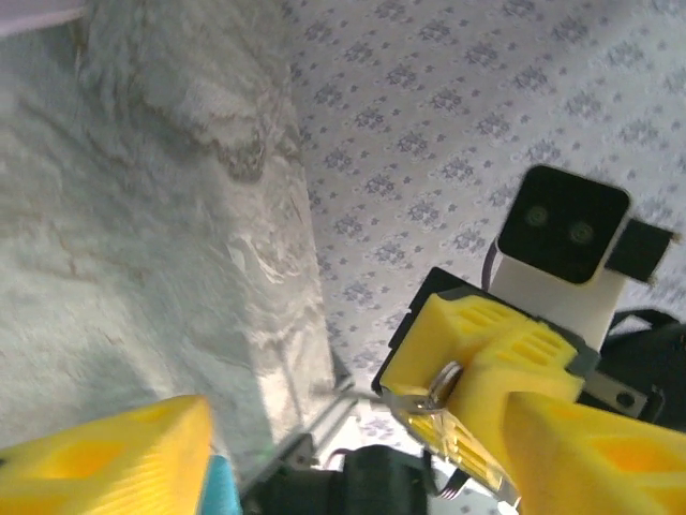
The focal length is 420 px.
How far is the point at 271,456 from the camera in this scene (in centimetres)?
42.5

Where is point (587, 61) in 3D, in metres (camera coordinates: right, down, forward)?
(0.357, -0.292, 0.619)

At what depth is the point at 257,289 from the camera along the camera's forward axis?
45.2 centimetres

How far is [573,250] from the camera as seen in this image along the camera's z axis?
169 mm

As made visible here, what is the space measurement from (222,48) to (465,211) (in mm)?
418

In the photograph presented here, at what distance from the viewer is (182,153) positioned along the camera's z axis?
1.183 feet

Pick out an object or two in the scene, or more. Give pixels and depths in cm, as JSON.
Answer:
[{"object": "key", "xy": [440, 384], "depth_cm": 10.4}]

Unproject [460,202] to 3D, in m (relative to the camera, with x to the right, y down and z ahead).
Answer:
(0.179, -0.089, 0.671)

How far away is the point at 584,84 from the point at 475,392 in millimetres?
676

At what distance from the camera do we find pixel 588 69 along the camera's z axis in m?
0.618

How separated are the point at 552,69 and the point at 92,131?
0.631m

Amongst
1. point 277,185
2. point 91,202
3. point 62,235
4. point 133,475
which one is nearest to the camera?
point 133,475

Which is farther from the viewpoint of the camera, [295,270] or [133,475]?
[295,270]

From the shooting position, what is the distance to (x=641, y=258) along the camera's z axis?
6.33 inches

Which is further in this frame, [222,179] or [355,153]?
[355,153]

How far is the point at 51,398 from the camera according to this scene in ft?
0.726

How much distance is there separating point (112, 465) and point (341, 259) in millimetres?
663

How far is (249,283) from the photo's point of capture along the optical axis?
17.16 inches
